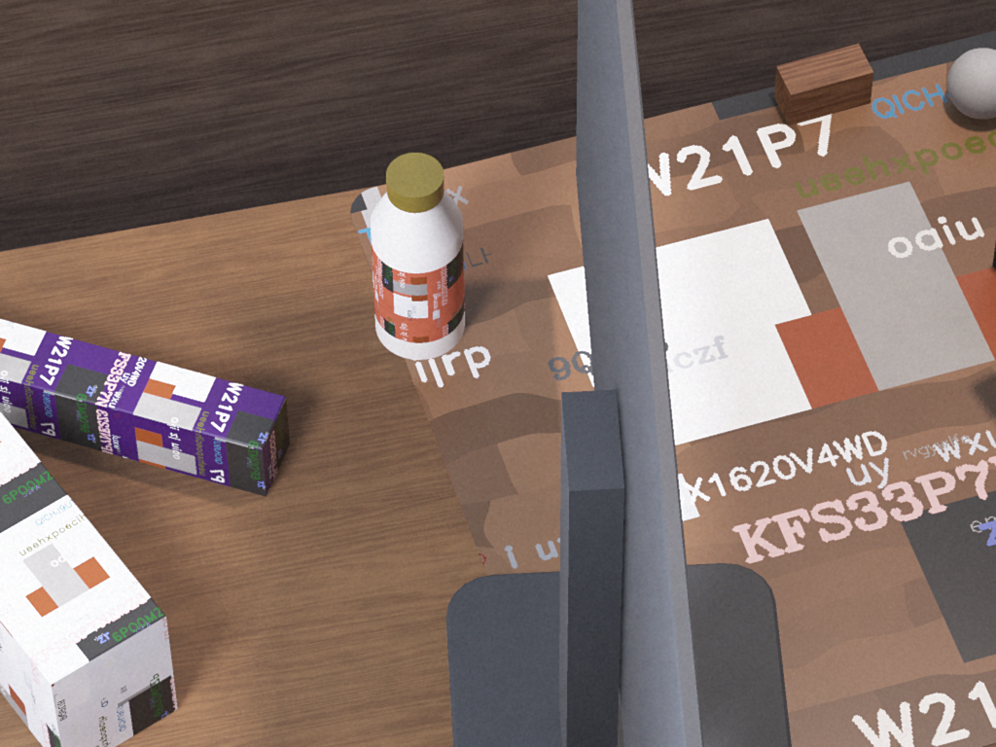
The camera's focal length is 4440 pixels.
I need the actual distance from the ball @ x=974, y=84 to the bottle @ x=417, y=261, not the on-screen one.
1. 0.6 feet
2. 1.1 feet
3. 0.8 feet
-> 2. 1.1 feet
I need the actual distance from pixel x=590, y=676 to the block @ x=823, y=85, not the on-screen one.
1. 3.0 feet
2. 1.6 feet
-> 2. 1.6 feet
I need the actual distance from pixel x=42, y=688 to pixel x=352, y=17, not the on-screen one.
1. 1.6 feet
2. 2.5 feet
-> 2. 2.5 feet
I need the actual distance from pixel x=224, y=431 to pixel x=195, y=670, not the on-screen one. (Unit: feet)
-> 0.4 feet
I need the actual distance from pixel x=6, y=489 to pixel x=177, y=439, not the on-screen one.
1. 0.8 feet
2. 0.4 feet
-> 2. 0.4 feet
So how far away from us is the block @ x=823, y=85 in this picture?
1. 8.1 feet
2. 13.8 feet
3. 23.4 feet
-> 1. 8.1 feet
how far away is pixel x=42, y=688 from the camera in this shot
1. 4.4 feet
2. 7.2 feet
-> 2. 7.2 feet
The ball @ x=974, y=84 is it farther from camera than pixel x=590, y=676?
1. No
2. Yes
-> 2. Yes
